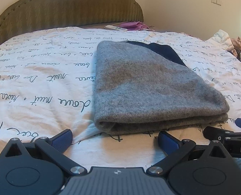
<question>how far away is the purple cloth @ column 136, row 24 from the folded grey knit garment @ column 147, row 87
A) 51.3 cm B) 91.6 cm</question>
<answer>B</answer>
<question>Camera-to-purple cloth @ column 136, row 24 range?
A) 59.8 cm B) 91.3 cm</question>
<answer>B</answer>
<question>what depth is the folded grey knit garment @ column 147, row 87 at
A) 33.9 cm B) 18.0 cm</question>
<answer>B</answer>
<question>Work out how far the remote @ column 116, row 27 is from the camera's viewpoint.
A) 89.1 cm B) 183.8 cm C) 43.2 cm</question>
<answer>A</answer>
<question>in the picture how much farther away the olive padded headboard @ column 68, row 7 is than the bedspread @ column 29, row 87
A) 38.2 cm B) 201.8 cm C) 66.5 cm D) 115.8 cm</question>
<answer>C</answer>
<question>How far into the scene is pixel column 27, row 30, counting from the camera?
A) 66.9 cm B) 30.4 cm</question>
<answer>A</answer>
